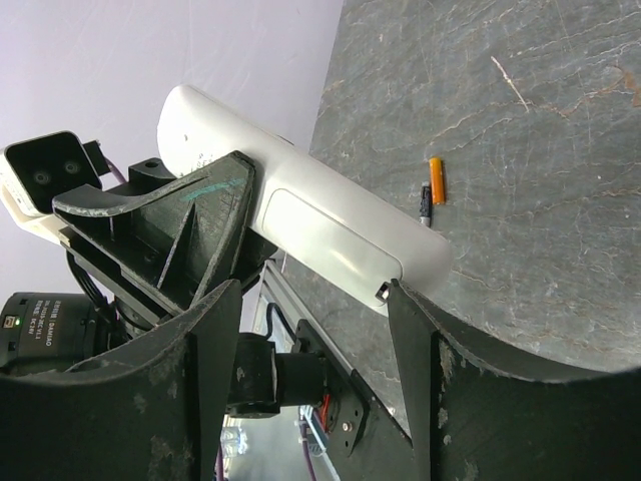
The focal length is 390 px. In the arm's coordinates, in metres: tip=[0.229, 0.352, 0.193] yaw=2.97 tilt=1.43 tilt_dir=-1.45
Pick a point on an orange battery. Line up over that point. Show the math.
Orange battery: pixel (435, 162)
Spot straight below the gripper: (357, 293)
Gap right in the image ≈ -0.095 m, after correcting for the viewing angle (in raw pixels, the point is right of the landing spot)
Gap up in the image ≈ 0.155 m
Image right, in the arm's axes = (cos(yaw), sin(yaw)) = (cos(2.97), sin(2.97)) = (-0.985, 0.171)
Image up, in the arm's axes = (-sin(yaw), cos(yaw)) = (-0.171, -0.985)
Move = gap right × image right + gap up × image up = -0.095 × (-0.985, 0.171) + 0.155 × (-0.171, -0.985) = (0.067, -0.169) m
Target = tip + move = (0.229, 0.352) + (0.067, -0.169) = (0.296, 0.183) m
Distance to move = √(0.067² + (-0.169)²) = 0.182 m
Lined up before moving (within 0.02 m)? 0.182 ≥ 0.02, so no
